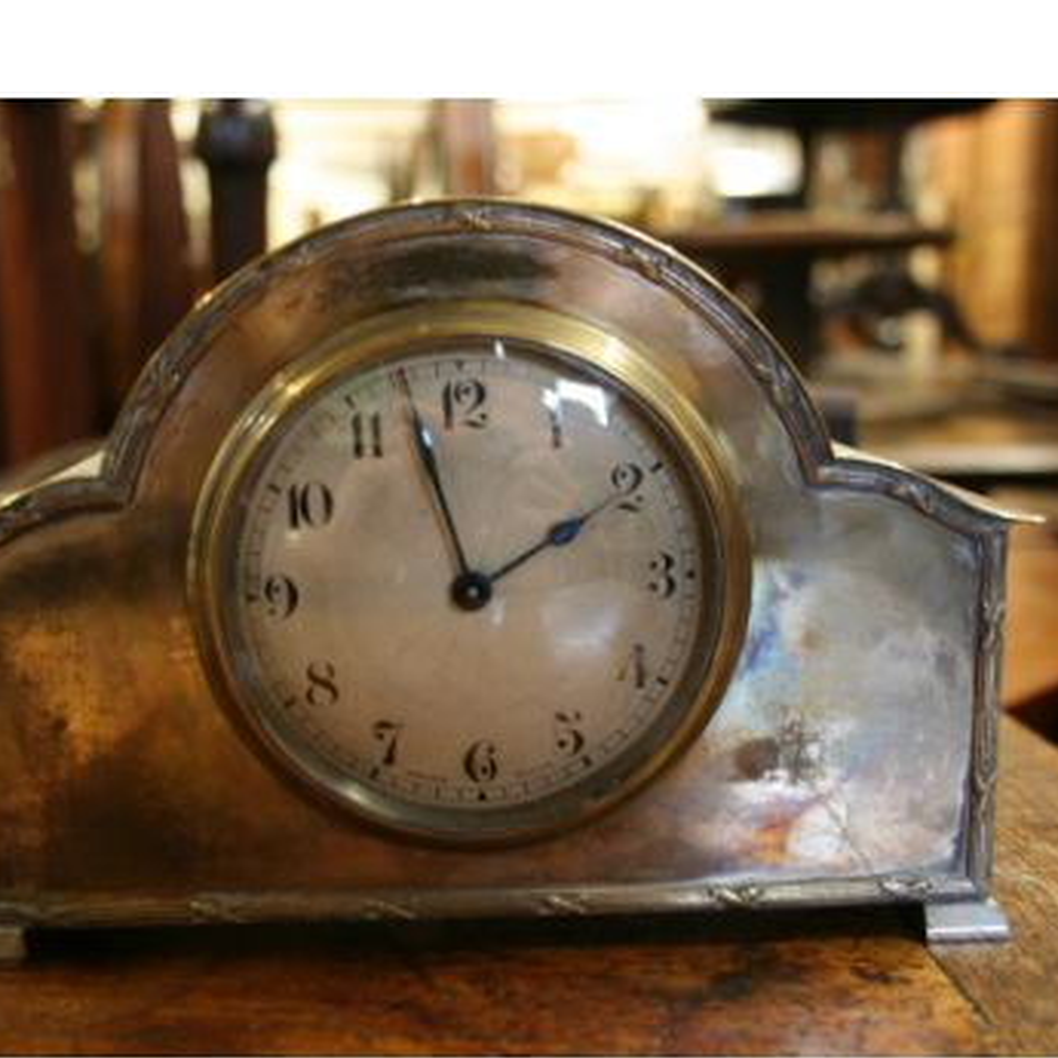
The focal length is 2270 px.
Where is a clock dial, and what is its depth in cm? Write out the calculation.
Position in the image: (470, 590)
Edges: (249, 706), (697, 467)
Apparent span = sqrt((697 - 249)^2 + (706 - 467)^2) = 508 px
Actual span ≈ 8.2 cm
Distance from the camera = focal length * actual span / apparent span = 2270 * 8.2 / 508 = 36.6 cm
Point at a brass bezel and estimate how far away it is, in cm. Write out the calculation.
Position in the image: (415, 338)
Edges: (200, 492), (746, 627)
Apparent span = sqrt((746 - 200)^2 + (627 - 492)^2) = 562 px
Actual span ≈ 8.9 cm
Distance from the camera = focal length * actual span / apparent span = 2270 * 8.9 / 562 = 35.9 cm
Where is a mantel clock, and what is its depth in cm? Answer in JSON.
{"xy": [464, 617], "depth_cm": 36.6}
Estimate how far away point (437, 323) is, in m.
0.36
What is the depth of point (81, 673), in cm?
36.9
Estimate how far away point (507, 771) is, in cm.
36.9
